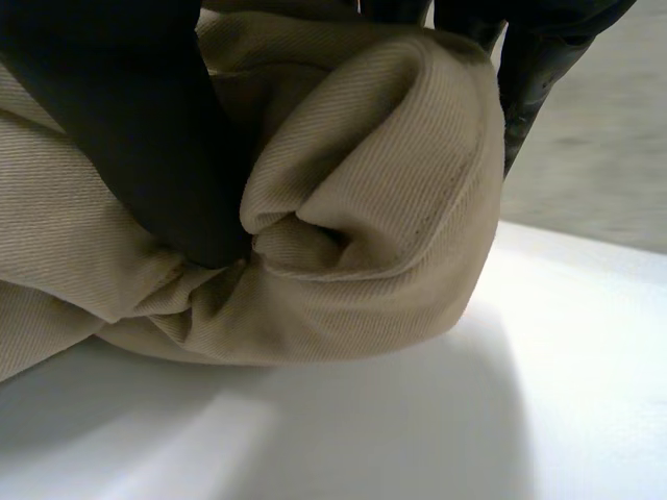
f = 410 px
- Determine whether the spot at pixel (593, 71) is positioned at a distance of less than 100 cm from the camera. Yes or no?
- Yes.
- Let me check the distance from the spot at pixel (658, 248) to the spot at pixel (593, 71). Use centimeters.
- 22.0 cm.
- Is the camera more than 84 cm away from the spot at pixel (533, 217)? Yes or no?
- No.
